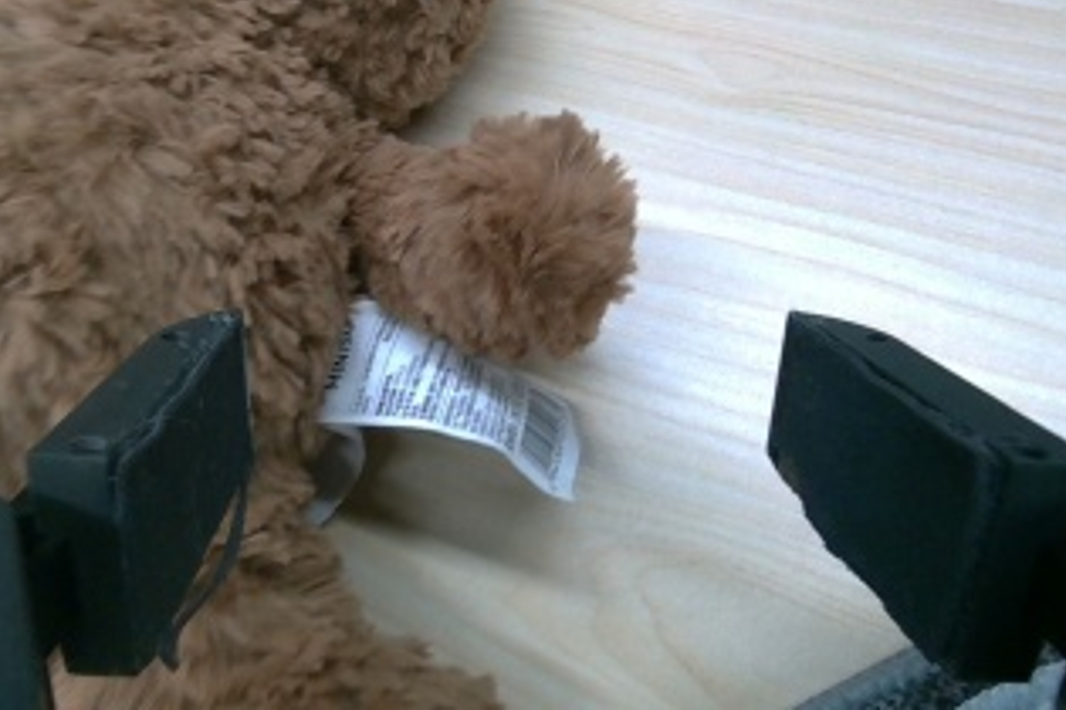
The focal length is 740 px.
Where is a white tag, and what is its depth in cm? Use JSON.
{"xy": [458, 397], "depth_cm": 17.4}
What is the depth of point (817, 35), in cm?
24.9
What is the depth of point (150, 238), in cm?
15.3
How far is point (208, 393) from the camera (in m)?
0.08
